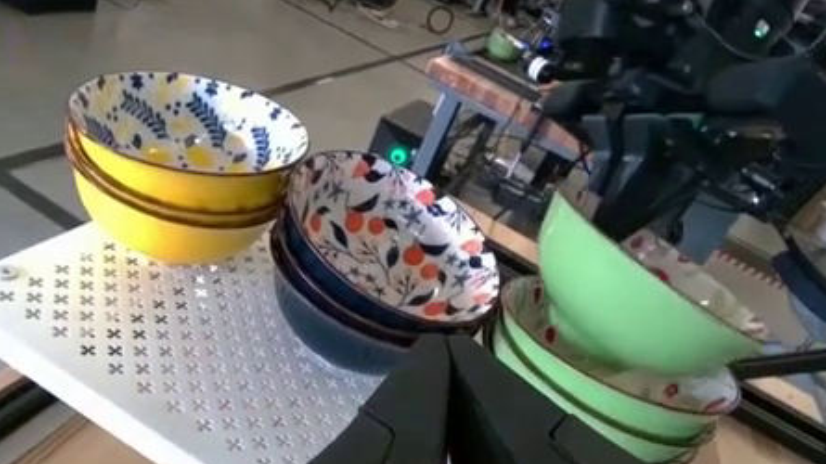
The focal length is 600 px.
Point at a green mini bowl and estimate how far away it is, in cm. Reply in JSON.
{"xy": [669, 405], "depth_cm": 25.5}
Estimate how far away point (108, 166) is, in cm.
28.0
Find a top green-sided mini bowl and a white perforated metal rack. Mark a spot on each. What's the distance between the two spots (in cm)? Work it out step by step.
Top green-sided mini bowl: pixel (624, 316), depth ~ 26.7 cm
White perforated metal rack: pixel (158, 344), depth ~ 29.2 cm
Offset in the image plane ~ 21.8 cm
Depth offset = 29.2 - 26.7 = 2.5 cm
Straight-line distance = sqrt(offset in the image plane**2 + depth offset**2) = sqrt(21.8**2 + 2.5**2) = 21.9 cm
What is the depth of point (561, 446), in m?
0.066
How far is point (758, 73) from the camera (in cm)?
25.3
